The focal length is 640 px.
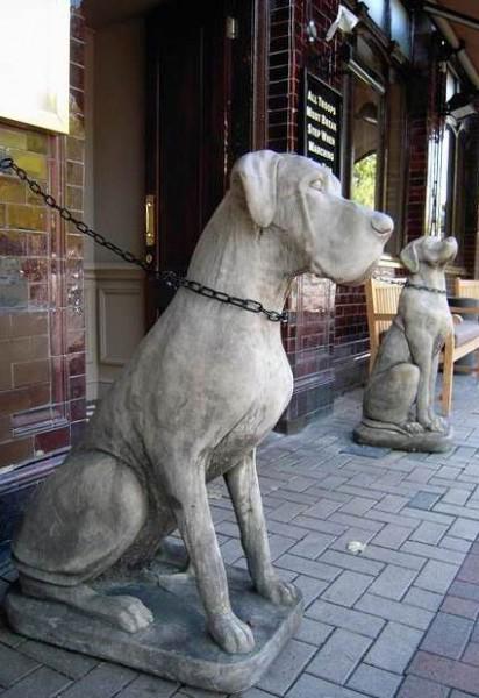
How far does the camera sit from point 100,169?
19.1 feet

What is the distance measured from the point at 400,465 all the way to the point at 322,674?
8.06 feet

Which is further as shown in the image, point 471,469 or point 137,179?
point 137,179

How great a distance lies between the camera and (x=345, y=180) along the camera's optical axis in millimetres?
6430

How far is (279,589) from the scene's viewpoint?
7.23 feet

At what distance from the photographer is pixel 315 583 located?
2643 millimetres

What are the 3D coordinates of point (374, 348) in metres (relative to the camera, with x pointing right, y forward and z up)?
(1.24, 5.84, 0.01)

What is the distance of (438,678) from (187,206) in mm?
3819

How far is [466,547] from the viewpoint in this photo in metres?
3.03

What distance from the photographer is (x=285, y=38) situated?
15.3 feet

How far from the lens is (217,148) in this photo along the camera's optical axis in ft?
15.6

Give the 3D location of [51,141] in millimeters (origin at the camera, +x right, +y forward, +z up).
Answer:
(-901, 3072, 996)

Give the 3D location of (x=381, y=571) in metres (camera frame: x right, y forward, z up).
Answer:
(0.61, 2.76, -0.96)

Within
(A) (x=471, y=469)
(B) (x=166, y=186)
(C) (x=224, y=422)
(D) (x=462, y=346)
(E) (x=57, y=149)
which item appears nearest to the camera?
(C) (x=224, y=422)

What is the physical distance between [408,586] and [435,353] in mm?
2278

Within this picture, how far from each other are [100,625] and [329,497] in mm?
1906

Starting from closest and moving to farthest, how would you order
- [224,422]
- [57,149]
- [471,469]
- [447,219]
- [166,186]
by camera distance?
1. [224,422]
2. [57,149]
3. [471,469]
4. [166,186]
5. [447,219]

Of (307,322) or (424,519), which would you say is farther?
(307,322)

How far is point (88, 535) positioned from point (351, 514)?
1.80 meters

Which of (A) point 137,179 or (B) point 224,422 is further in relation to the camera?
(A) point 137,179

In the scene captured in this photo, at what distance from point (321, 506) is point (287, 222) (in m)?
2.14

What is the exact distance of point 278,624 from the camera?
2066mm

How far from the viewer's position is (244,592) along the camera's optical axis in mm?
2232
